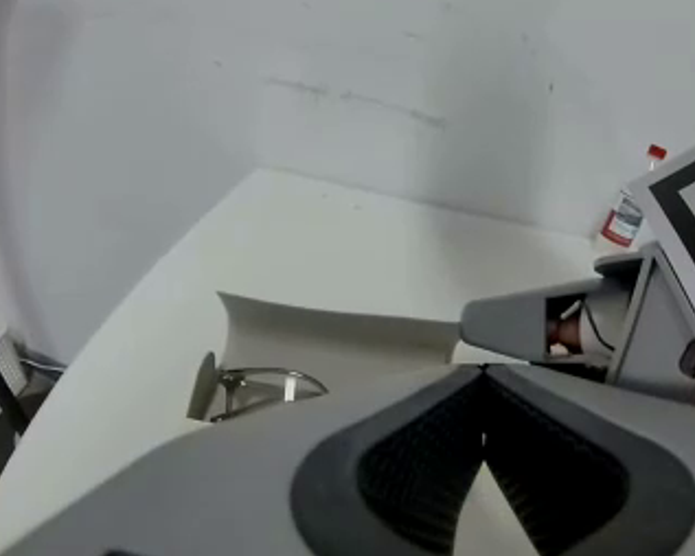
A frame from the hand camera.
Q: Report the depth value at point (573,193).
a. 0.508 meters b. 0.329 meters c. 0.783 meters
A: a
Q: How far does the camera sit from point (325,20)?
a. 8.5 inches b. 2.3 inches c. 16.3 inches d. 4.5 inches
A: c
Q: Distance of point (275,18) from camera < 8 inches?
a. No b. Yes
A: a
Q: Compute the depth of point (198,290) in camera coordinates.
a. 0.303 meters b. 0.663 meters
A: a
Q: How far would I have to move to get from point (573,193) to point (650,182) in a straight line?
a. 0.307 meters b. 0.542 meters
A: b
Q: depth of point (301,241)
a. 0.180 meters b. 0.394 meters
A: b
